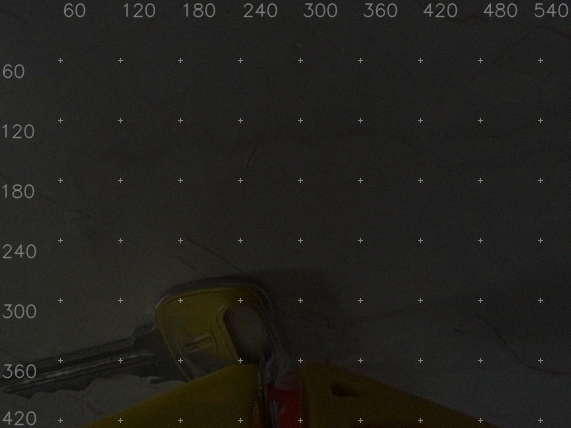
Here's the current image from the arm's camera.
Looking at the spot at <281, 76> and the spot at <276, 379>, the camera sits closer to the spot at <281, 76>.
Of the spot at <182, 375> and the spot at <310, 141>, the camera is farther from the spot at <182, 375>.
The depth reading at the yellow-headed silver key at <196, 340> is 10 centimeters.
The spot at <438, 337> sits 10 centimeters from the camera.
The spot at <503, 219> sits 9 centimeters from the camera.
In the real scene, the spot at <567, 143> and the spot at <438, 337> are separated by 4 centimeters, point to point.
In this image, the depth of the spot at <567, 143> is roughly 8 centimeters.
